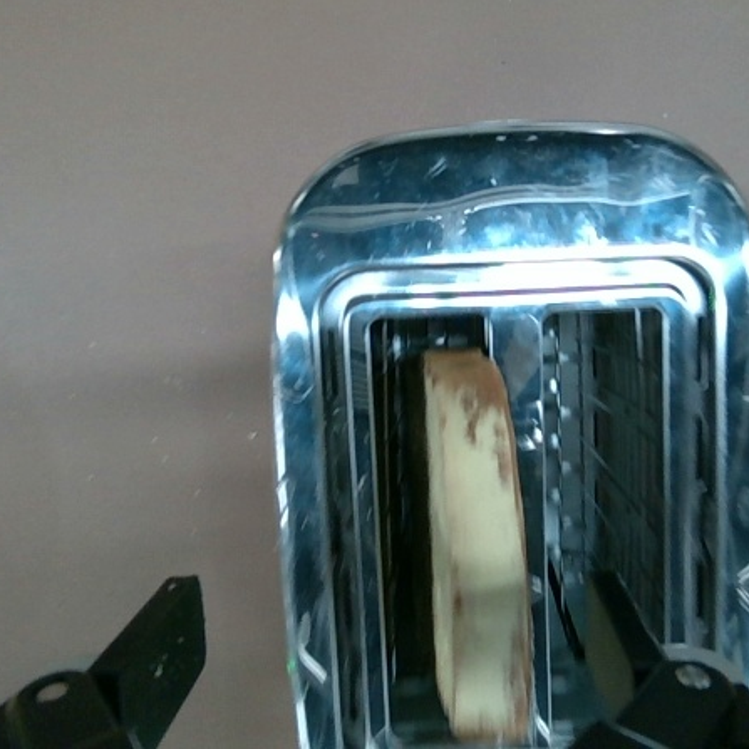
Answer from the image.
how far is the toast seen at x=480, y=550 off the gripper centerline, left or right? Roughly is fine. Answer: 0.02 meters right
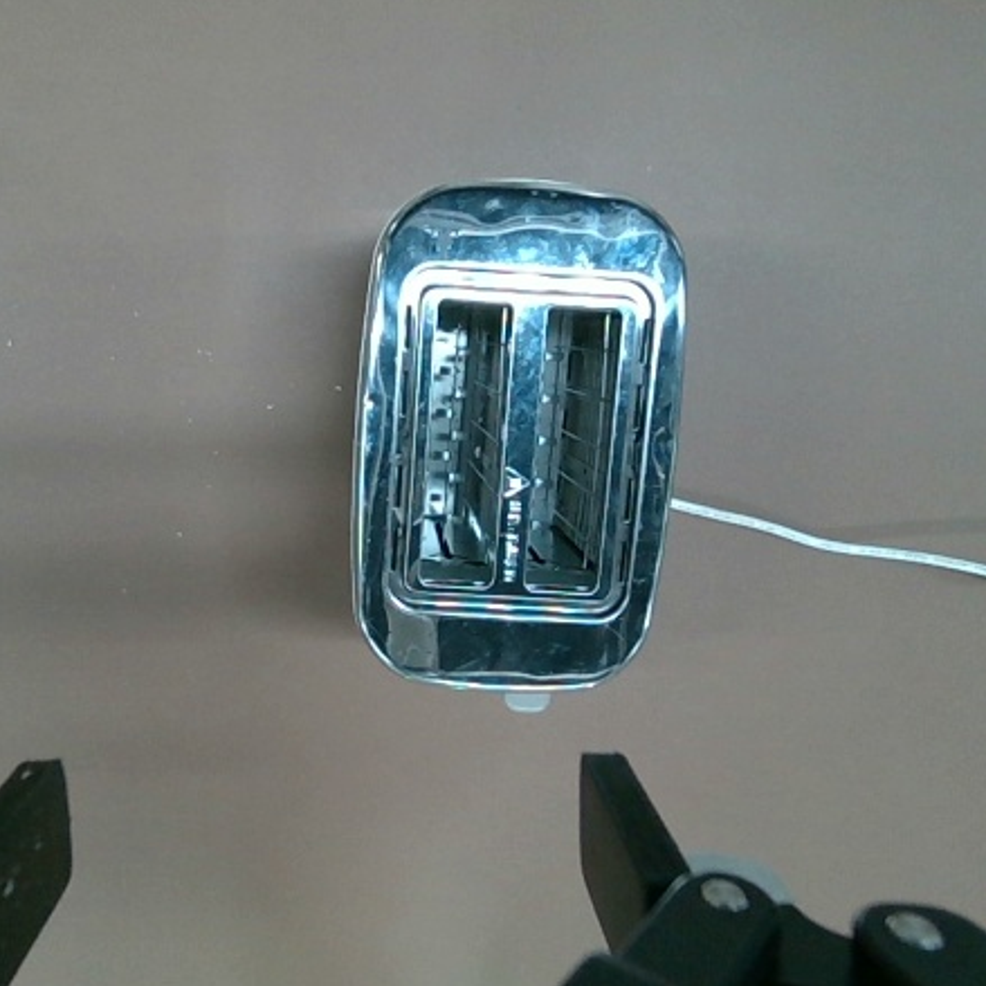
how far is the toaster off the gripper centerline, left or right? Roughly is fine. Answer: 0.08 meters right
